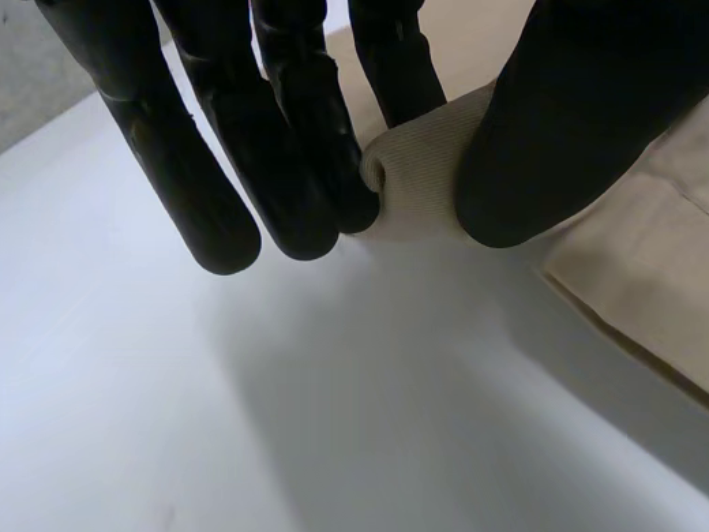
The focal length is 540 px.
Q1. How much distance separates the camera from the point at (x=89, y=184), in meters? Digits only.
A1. 0.400

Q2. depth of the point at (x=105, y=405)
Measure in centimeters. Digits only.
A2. 21.6

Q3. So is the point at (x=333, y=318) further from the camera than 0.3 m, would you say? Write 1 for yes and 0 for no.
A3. 0

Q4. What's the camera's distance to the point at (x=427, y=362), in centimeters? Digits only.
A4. 16.6

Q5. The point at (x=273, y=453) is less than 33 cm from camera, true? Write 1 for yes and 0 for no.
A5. 1

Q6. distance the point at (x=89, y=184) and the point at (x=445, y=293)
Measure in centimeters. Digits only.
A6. 32.4

